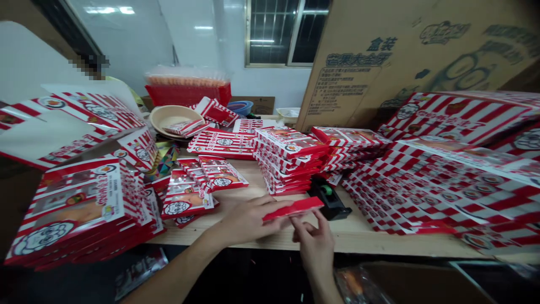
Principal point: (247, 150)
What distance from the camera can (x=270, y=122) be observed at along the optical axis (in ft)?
2.763

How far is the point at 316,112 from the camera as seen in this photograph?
47.4 cm

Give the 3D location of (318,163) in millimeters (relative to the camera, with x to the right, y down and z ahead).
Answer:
(222, 53, 417)

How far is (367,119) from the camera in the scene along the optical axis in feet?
1.698

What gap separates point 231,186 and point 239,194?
6.3 cm

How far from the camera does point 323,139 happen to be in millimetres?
400

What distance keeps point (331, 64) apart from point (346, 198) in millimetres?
562

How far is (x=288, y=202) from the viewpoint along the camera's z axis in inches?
9.45

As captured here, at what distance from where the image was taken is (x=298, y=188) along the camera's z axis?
18.03 inches

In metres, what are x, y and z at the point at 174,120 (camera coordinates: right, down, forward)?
(-0.393, -0.214, 0.711)

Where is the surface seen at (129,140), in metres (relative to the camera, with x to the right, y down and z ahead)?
(-0.369, -0.043, 0.416)

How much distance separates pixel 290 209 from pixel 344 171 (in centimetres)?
41.6

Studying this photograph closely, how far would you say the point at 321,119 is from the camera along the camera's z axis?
500mm

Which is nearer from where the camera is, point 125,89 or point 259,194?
point 259,194

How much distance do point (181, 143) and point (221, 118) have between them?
308 mm

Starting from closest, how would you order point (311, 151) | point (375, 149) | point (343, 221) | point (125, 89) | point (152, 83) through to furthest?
point (311, 151) < point (343, 221) < point (375, 149) < point (152, 83) < point (125, 89)

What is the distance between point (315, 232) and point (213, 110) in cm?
80.4

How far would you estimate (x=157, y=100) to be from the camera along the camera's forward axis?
800 mm

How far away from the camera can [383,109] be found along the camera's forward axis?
489mm

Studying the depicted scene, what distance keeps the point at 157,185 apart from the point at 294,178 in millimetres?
478

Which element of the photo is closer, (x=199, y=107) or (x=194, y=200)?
(x=194, y=200)

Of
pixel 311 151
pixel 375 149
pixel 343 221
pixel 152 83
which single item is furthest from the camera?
pixel 152 83
